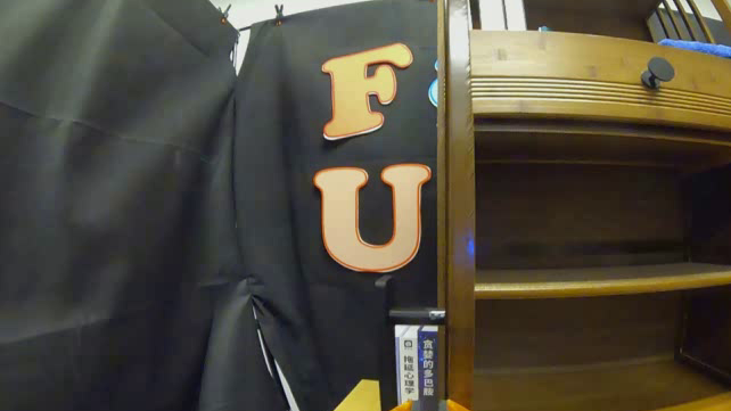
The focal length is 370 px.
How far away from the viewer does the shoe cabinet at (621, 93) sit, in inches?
13.9in
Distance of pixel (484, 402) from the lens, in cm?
59.0cm
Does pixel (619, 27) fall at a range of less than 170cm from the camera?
Yes
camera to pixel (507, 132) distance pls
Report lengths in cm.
40.8cm
